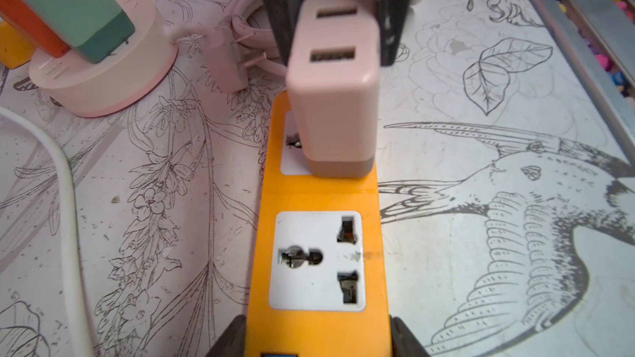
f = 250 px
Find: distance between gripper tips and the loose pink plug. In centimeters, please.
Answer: 15.4 cm.
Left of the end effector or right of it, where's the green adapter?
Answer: Left.
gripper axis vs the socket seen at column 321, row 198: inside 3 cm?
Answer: Nope.
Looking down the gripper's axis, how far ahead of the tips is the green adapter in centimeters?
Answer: 10.9 cm.
